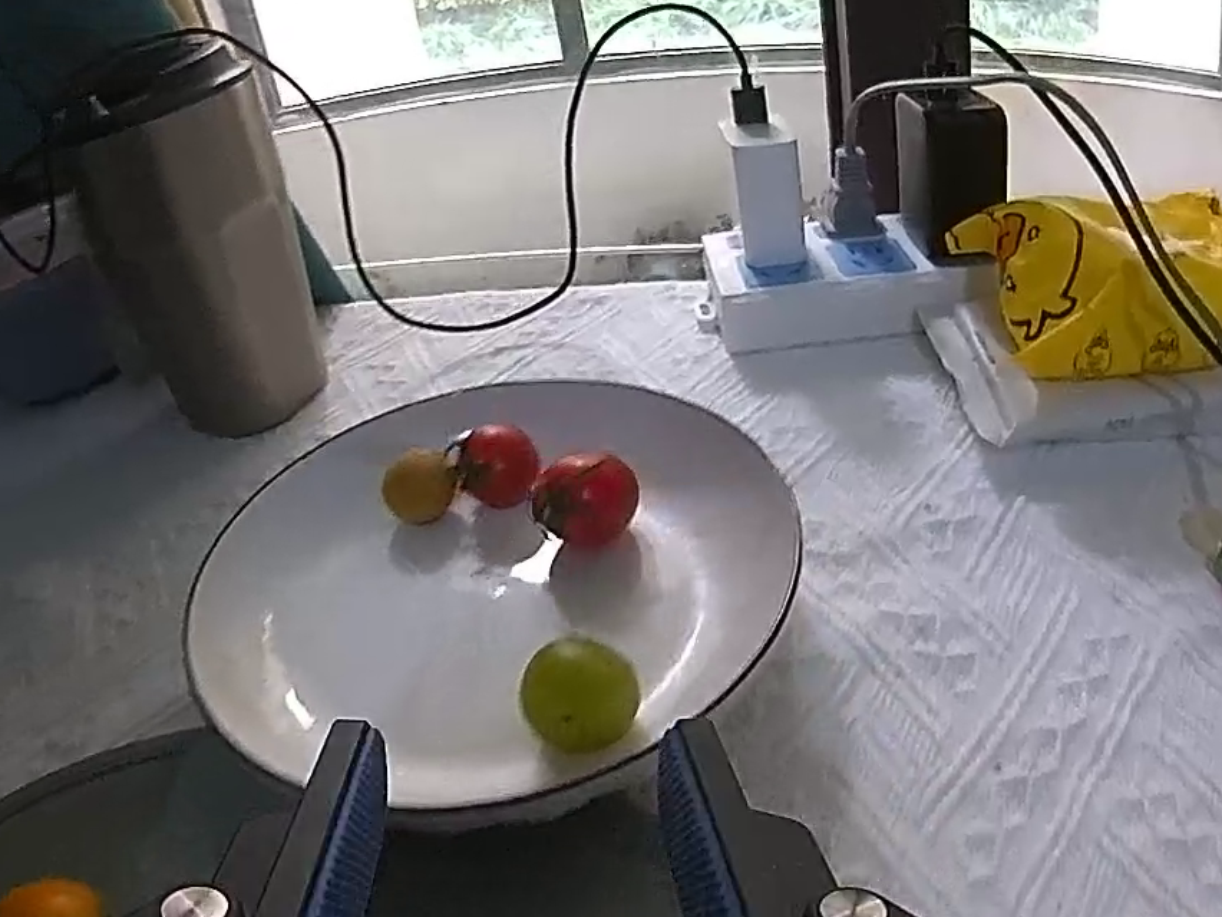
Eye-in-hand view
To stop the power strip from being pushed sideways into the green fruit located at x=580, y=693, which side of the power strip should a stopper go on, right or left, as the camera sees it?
Left
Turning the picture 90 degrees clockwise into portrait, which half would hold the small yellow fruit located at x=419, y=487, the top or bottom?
Top
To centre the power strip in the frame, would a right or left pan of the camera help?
Right
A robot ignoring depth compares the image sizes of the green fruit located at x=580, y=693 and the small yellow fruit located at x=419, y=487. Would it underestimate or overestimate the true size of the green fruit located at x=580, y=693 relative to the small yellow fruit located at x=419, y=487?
Overestimate
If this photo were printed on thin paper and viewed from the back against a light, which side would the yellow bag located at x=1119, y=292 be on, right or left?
Left
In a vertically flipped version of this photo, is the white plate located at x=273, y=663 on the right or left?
Left
